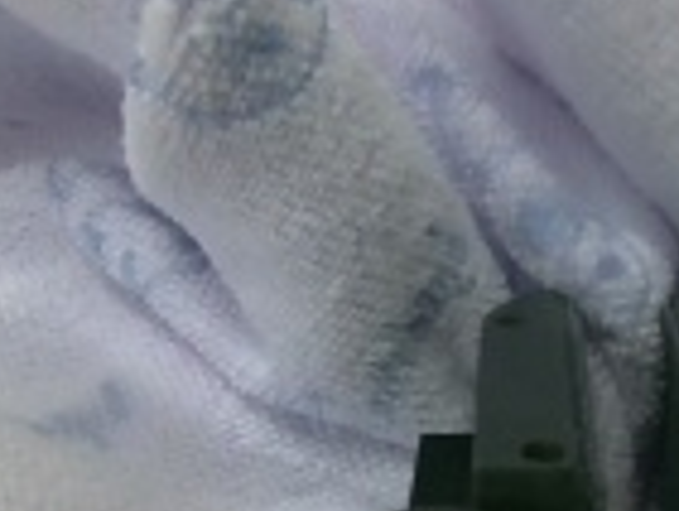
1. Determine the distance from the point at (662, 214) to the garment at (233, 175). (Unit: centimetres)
4.3 centimeters
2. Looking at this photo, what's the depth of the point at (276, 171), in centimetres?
9.7 centimeters
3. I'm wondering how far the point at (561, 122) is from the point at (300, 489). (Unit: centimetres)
4.7 centimeters
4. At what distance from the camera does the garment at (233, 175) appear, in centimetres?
9.8 centimeters
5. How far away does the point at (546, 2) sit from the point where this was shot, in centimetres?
9.7 centimeters
